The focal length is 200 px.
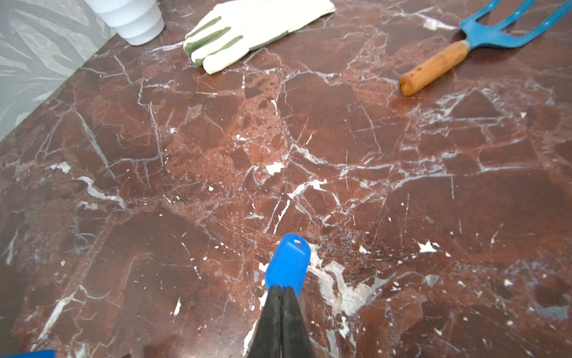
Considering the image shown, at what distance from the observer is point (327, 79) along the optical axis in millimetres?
277

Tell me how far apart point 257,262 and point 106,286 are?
0.543 feet

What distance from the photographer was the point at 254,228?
205 mm

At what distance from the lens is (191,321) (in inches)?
7.06

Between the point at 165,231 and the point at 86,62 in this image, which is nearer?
the point at 165,231

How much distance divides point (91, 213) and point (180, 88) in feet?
0.70

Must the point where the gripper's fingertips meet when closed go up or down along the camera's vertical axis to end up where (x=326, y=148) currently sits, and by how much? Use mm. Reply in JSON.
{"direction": "up", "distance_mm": 85}

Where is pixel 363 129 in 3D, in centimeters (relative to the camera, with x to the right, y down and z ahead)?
(9.5, -5.3, 22.9)

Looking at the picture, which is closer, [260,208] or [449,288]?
[449,288]

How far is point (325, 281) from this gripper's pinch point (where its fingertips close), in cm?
9.0

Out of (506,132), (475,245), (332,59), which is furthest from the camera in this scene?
(332,59)

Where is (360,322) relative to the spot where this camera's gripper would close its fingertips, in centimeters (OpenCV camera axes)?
(6.1, 5.1, 6.0)

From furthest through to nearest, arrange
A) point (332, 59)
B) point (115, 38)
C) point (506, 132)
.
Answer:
point (115, 38) → point (332, 59) → point (506, 132)

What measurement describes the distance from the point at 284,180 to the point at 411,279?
139 mm

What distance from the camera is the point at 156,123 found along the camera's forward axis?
1.023ft

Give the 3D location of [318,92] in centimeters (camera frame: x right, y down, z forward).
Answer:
(5.2, -11.0, 26.9)

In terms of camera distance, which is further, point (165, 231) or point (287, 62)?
point (287, 62)

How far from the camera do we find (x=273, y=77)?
0.30 meters

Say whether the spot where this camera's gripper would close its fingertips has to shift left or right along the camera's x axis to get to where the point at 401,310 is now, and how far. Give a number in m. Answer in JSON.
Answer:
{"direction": "right", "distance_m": 0.092}

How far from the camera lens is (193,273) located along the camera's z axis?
0.648ft

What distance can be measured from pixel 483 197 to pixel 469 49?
0.17 m

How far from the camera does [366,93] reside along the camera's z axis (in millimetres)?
251

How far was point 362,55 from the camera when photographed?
28.3cm

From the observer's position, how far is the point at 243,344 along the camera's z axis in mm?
164

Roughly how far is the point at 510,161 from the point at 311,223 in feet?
0.62

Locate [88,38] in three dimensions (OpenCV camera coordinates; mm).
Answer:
(-486, -335, 510)

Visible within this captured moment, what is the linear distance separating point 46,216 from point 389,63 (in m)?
0.50
